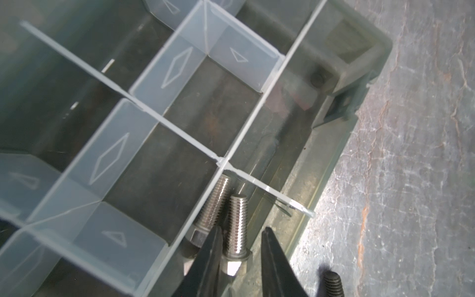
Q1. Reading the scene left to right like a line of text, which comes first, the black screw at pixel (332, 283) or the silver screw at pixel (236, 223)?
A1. The silver screw

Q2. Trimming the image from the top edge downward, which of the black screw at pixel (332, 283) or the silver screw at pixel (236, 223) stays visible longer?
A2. The black screw

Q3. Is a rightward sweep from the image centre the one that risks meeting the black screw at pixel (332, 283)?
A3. Yes

